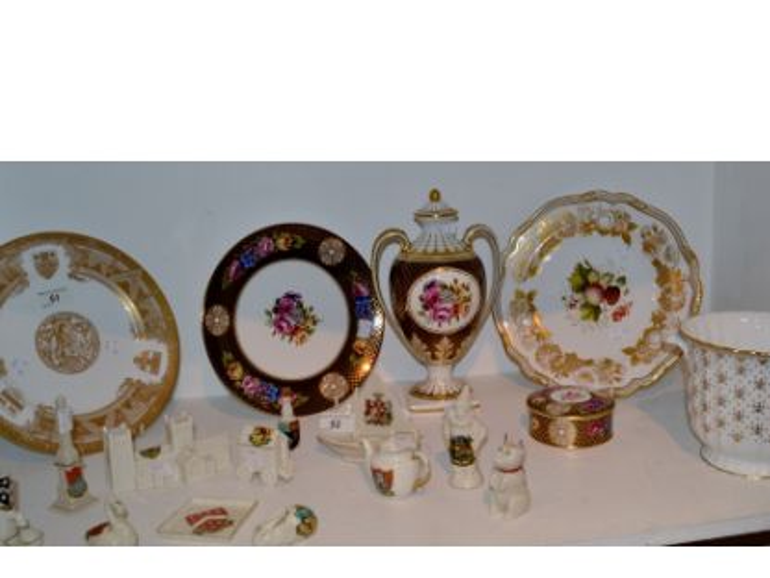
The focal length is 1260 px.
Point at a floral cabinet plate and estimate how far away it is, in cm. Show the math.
Position in the image: (596, 293)
Edges: (526, 375), (665, 213)
Size in the image = √((665 - 526)² + (375 - 213)²) = 213 px
Actual size ≈ 24.7 cm
Depth = focal length · actual size / size in the image = 1260 · 24.7 / 213 = 146.1 cm
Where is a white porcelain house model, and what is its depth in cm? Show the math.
Position in the image: (165, 456)
Edges: (106, 462), (230, 452)
Size in the image = √((230 - 106)² + (462 - 452)²) = 124 px
Actual size ≈ 12.3 cm
Depth = focal length · actual size / size in the image = 1260 · 12.3 / 124 = 125.0 cm
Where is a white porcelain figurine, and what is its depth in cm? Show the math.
Position in the image: (69, 464)
Edges: (60, 397), (73, 510)
Size in the image = √((73 - 60)² + (510 - 397)²) = 114 px
Actual size ≈ 10.8 cm
Depth = focal length · actual size / size in the image = 1260 · 10.8 / 114 = 119.4 cm
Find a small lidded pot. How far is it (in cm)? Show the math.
Position in the image: (571, 417)
Edges: (530, 412), (611, 421)
Size in the image = √((611 - 530)² + (421 - 412)²) = 81 px
Actual size ≈ 8.5 cm
Depth = focal length · actual size / size in the image = 1260 · 8.5 / 81 = 132.2 cm
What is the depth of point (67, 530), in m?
1.169
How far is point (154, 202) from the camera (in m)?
1.419
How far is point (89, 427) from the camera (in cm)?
131.6
